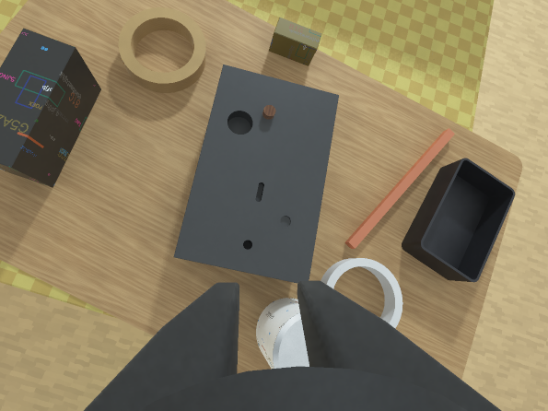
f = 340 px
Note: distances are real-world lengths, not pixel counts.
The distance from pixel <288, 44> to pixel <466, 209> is 32.1 centimeters.
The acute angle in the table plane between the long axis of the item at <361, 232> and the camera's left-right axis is 46 degrees.
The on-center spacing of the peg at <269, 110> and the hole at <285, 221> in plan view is 11.8 centimeters.
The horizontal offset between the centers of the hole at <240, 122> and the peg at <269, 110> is 3.3 centimeters.
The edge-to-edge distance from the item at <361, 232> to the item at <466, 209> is 1.9 centimeters.
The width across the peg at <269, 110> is 1.3 centimeters.
